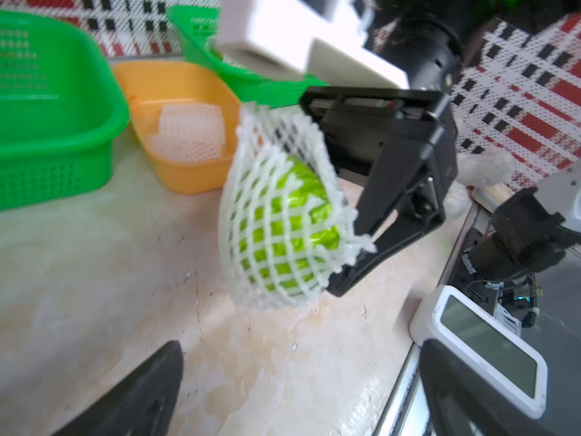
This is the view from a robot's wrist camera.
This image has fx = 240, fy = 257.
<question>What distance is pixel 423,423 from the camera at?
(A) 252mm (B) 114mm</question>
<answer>(A) 252mm</answer>
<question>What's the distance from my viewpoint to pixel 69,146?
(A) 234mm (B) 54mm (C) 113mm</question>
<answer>(A) 234mm</answer>
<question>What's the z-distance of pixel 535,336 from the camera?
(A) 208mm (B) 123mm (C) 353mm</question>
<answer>(C) 353mm</answer>
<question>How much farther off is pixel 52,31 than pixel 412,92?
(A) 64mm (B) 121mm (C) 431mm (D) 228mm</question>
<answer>(D) 228mm</answer>
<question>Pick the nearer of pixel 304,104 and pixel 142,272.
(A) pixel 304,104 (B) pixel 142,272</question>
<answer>(A) pixel 304,104</answer>
